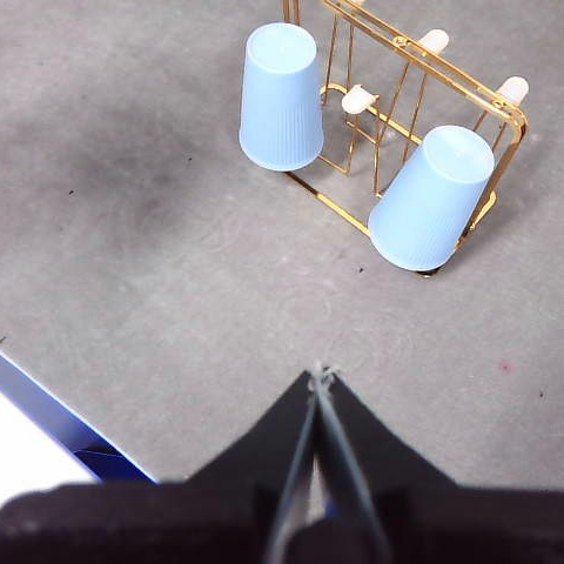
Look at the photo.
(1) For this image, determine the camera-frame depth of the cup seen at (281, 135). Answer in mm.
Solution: 450 mm.
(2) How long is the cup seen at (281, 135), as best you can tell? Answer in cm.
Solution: 11.8 cm.
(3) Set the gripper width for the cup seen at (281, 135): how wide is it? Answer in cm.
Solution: 6.3 cm.
